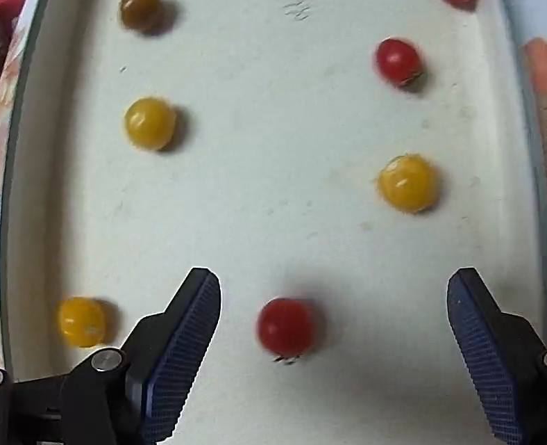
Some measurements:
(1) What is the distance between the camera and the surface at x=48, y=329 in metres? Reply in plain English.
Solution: The surface at x=48, y=329 sits about 0.178 m away.
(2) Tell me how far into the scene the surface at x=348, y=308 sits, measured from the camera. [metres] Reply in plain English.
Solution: 0.163 m, roughly.
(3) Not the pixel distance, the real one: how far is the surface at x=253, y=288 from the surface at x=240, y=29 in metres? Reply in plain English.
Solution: It's about 0.112 m.
